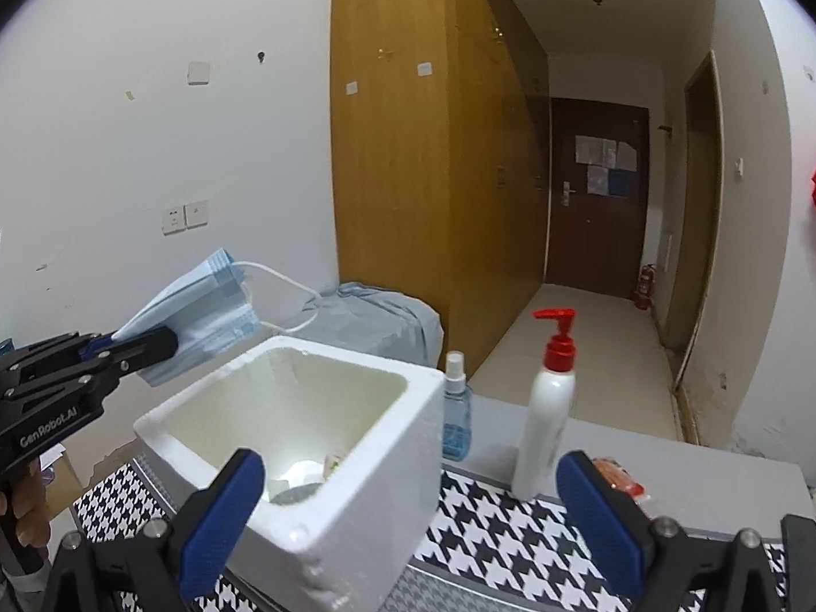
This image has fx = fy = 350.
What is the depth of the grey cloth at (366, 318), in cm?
150.7
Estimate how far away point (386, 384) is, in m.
0.272
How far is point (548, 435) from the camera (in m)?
0.293
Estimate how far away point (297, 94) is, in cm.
114.3
